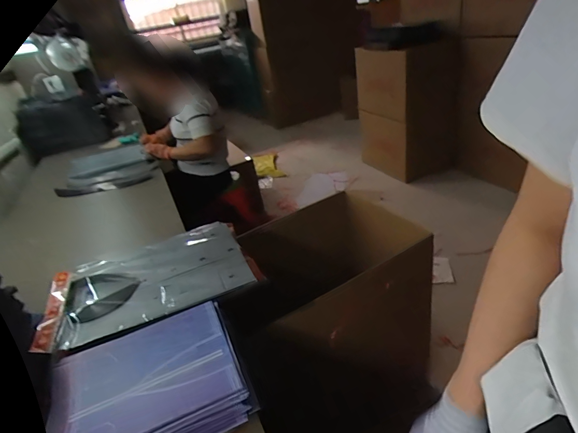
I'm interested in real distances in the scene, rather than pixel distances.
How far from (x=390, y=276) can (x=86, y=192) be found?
1.471 meters

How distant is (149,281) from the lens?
0.823 metres

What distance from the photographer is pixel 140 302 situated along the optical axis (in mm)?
760

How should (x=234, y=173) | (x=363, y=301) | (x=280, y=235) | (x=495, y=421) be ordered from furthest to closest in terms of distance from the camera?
(x=234, y=173)
(x=280, y=235)
(x=363, y=301)
(x=495, y=421)

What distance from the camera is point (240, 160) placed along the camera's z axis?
284.0cm

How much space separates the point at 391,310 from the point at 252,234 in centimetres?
49.4

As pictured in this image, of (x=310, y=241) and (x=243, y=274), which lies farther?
(x=310, y=241)

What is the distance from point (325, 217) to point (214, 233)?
0.466 meters

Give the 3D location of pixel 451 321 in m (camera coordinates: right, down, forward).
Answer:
(0.680, 0.442, 1.501)

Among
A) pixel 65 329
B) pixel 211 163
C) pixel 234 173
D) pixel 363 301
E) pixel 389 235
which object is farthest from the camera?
pixel 234 173

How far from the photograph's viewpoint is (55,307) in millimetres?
798

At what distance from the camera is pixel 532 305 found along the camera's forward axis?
0.359 metres

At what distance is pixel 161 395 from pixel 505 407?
1.518 ft

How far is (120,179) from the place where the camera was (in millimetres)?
1700

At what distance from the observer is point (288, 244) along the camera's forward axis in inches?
49.17

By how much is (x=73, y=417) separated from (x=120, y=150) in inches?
71.71

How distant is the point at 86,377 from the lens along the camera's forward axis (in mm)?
605

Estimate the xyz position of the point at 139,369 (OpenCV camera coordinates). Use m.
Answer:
(-0.254, 0.260, 0.608)

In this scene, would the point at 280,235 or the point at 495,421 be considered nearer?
the point at 495,421

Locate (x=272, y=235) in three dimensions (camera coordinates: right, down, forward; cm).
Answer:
(-5.6, 6.4, 121.6)

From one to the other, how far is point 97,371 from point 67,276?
373 mm

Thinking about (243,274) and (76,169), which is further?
(76,169)

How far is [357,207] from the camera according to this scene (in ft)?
4.459
